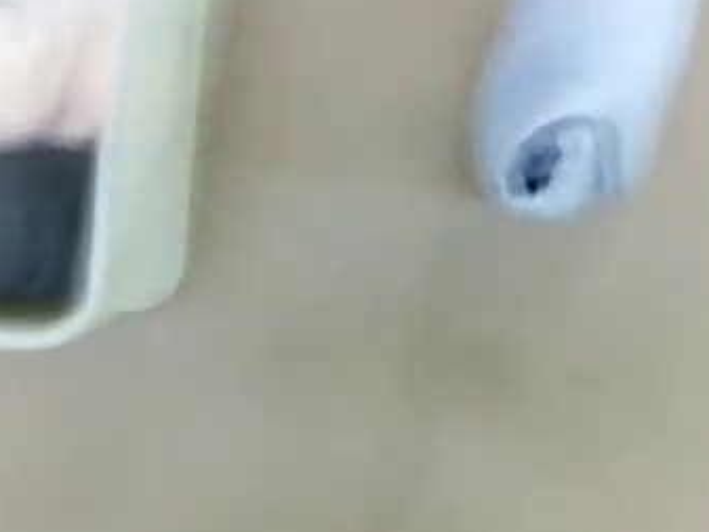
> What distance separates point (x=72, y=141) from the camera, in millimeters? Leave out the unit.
365
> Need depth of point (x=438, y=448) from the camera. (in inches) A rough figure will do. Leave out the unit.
17
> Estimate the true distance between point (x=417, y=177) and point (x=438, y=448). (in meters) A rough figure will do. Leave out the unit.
0.16
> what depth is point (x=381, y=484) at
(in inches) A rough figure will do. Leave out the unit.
17
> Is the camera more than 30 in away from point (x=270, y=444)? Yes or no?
No.
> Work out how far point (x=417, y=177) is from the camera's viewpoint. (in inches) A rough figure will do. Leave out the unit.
17
